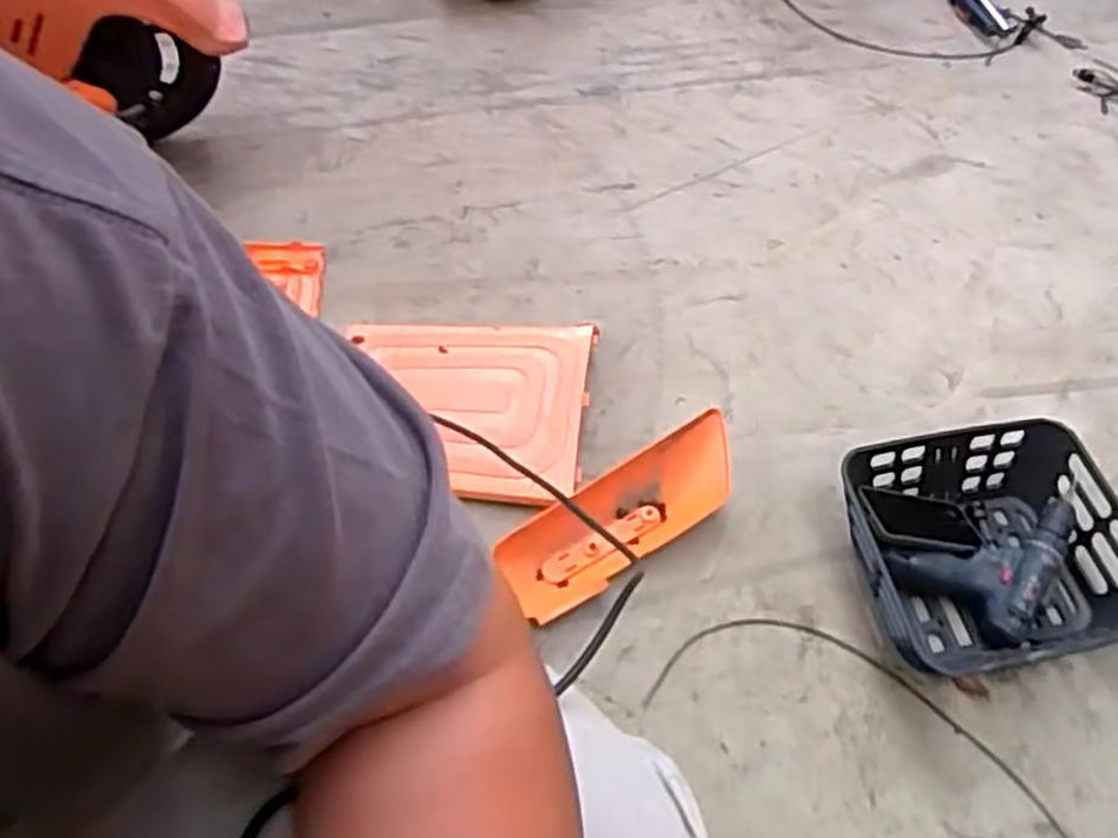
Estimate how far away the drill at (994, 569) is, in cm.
97.0
